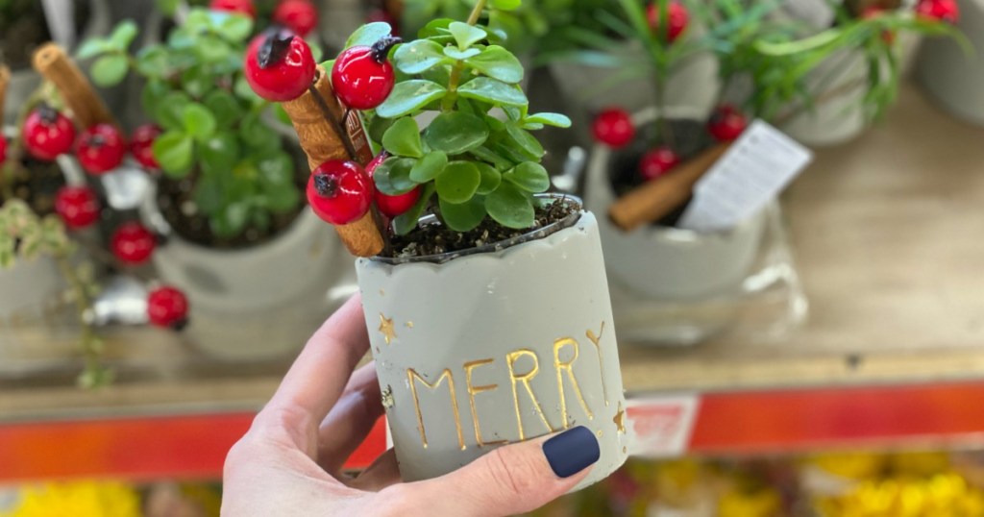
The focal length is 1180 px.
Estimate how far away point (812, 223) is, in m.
0.658
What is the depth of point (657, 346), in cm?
58.8
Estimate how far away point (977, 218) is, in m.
0.647
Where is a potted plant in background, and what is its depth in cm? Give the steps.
Location: (223, 189)
Endpoints: (170, 33), (280, 352)
Size in pixels = √((280 - 170)² + (352 - 33)²) = 337 px
Physical size ≈ 15.9 cm
Depth = focal length × physical size / size in pixels = 1180 × 15.9 / 337 = 55.7 cm
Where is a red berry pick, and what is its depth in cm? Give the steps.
Location: (279, 65)
Endpoints: (262, 33), (294, 97)
Size in pixels = √((294 - 262)² + (97 - 33)²) = 72 px
Physical size ≈ 2.0 cm
Depth = focal length × physical size / size in pixels = 1180 × 2.0 / 72 = 32.8 cm
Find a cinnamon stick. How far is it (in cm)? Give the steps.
Location: (332, 146)
Endpoints: (318, 67), (371, 254)
Size in pixels = √((371 - 318)² + (254 - 67)²) = 194 px
Physical size ≈ 5.8 cm
Depth = focal length × physical size / size in pixels = 1180 × 5.8 / 194 = 35.3 cm
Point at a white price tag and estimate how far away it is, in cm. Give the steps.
Location: (745, 178)
Endpoints: (685, 228), (792, 139)
Size in pixels = √((792 - 685)² + (228 - 139)²) = 139 px
Physical size ≈ 6.4 cm
Depth = focal length × physical size / size in pixels = 1180 × 6.4 / 139 = 54.3 cm
